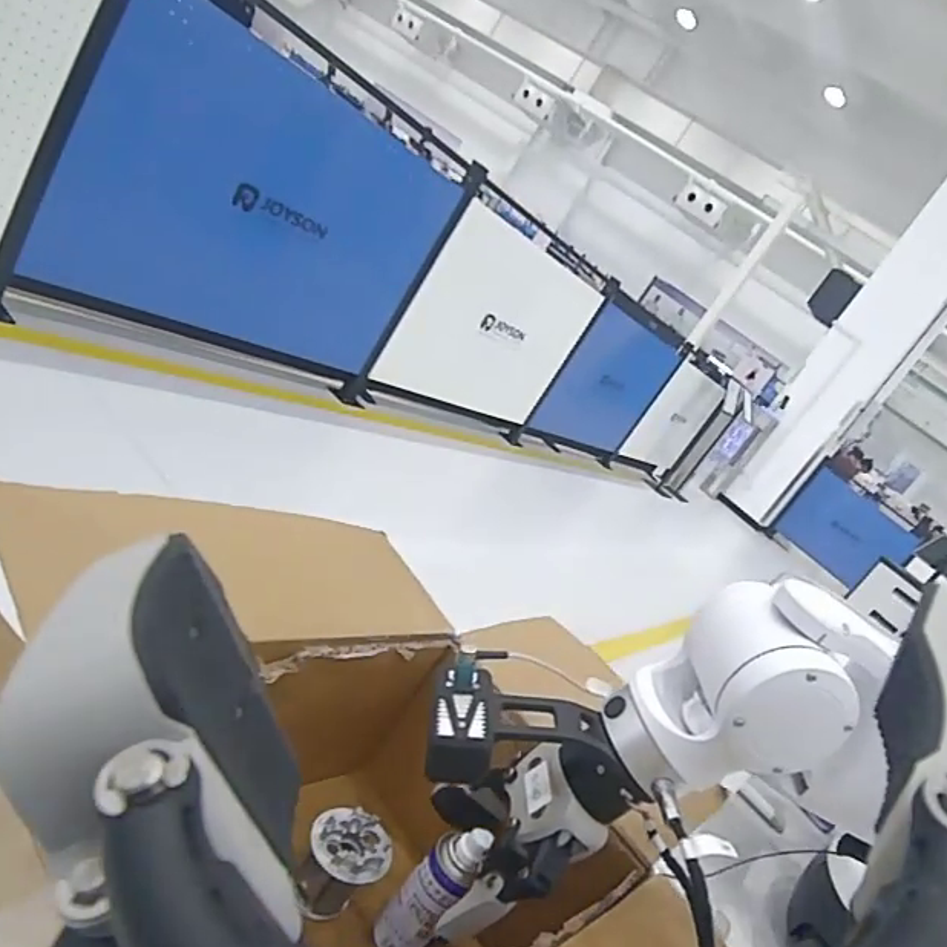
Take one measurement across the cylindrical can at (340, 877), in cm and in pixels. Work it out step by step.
Real size ≈ 7.4 cm
Opposite edges: (329, 918), (361, 809)
Size in the image = √((361 − 329)² + (918 − 809)²) = 114 px
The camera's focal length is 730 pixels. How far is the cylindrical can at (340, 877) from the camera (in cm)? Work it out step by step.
Depth = focal length × real size ÷ size in the image = 730 × 7.4 ÷ 114 = 47.4 cm
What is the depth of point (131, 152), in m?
2.090
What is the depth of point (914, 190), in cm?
850.2
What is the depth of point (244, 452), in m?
2.409
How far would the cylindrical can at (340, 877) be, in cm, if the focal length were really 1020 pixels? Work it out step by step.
Depth = focal length × real size ÷ size in the image = 1020 × 7.4 ÷ 114 = 66.2 cm
